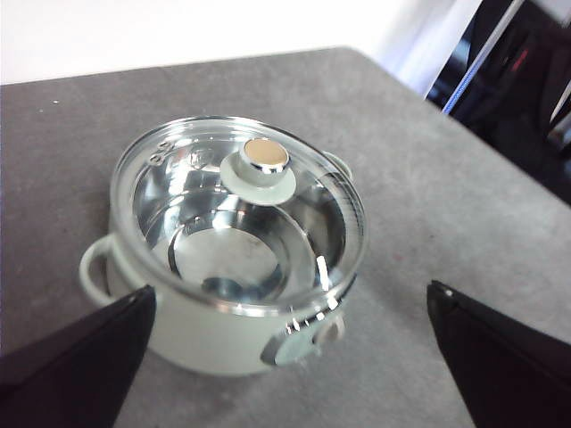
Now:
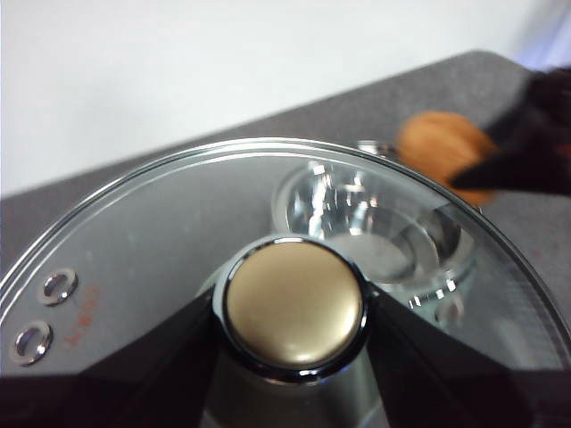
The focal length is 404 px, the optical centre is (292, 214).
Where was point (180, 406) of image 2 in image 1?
on the gripper
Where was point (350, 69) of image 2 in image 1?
[221, 38]
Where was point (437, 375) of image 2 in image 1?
on the gripper
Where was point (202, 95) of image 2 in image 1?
[22, 31]
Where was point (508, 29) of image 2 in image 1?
[376, 32]
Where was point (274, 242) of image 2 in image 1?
moved
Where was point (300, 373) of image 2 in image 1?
moved
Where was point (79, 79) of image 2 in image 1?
out of view
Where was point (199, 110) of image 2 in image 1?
[15, 50]
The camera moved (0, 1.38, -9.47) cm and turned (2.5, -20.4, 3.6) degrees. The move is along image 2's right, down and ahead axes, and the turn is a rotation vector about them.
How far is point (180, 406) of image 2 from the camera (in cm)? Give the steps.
In image 1: it moves with the camera, so can't triangulate
Depth ≈ 9.2 cm
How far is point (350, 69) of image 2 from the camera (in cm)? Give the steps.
In image 1: (221, 38)
Lens distortion: small
With the camera's turn undone = (221, 38) rotated by (-2.5, 20.4, -3.6) degrees = (356, 59)
Disparity in y = 59 - 69 = -10 px
Pixels from centre = 59 - 214 = -155 px
Depth = (focal length · move down - pixels from centre · move ahead) / disparity = (404 · 1.38 - (-155) · (-9.47)) / (-10) = (557.52 - 1467.85) / (-10) = -910.33 / (-10) = 91.0 cm
